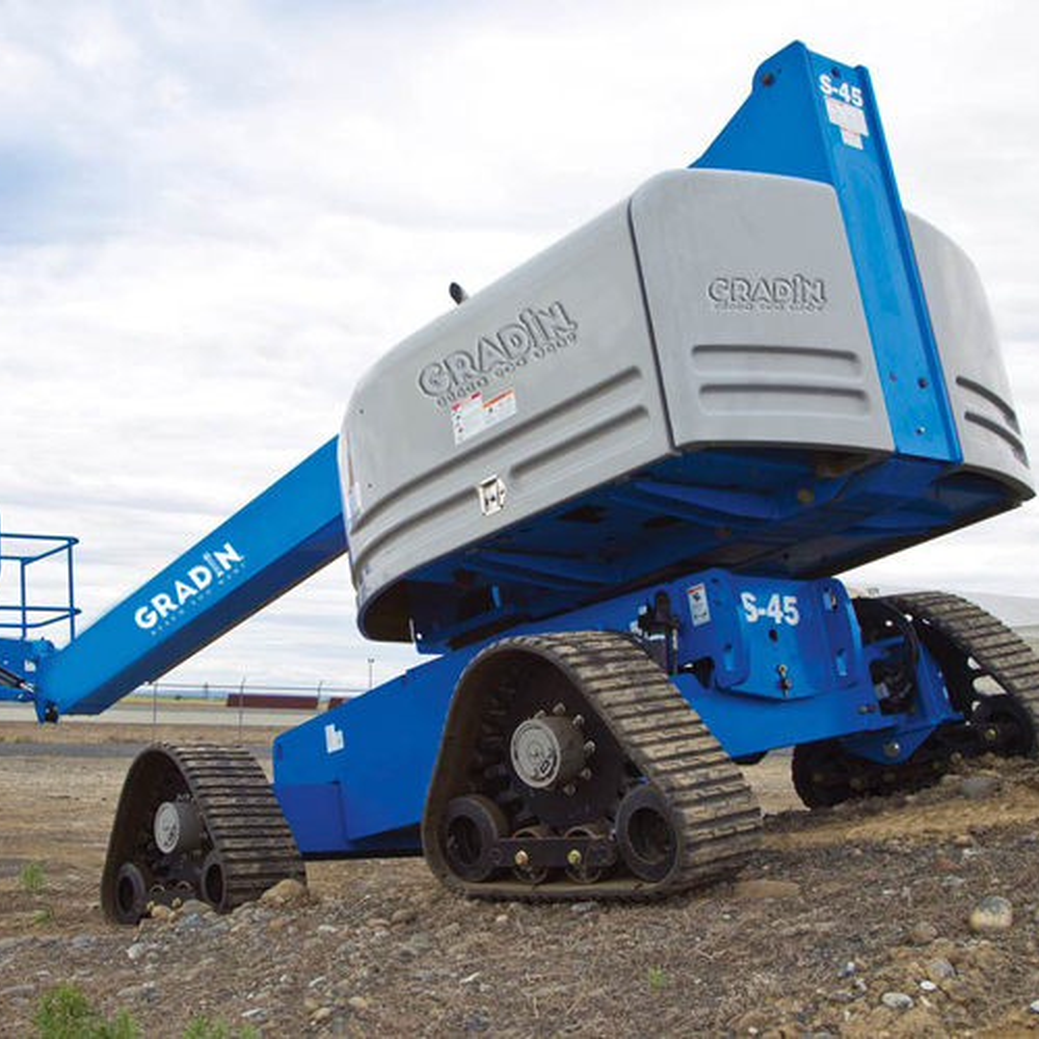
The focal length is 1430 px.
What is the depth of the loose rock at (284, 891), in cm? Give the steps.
Edge pixels: (260, 900), (308, 888)
Physical size ≈ 22.7 cm
Apparent size = √((308 − 260)² + (900 − 888)²) = 49 px
Distance = focal length × physical size / apparent size = 1430 × 22.7 / 49 = 662.5 cm
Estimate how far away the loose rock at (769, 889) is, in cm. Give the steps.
Edge pixels: (730, 888), (799, 888)
Physical size ≈ 23.0 cm
Apparent size = 799 − 730 = 69 px
Distance = focal length × physical size / apparent size = 1430 × 23.0 / 69 = 476.7 cm
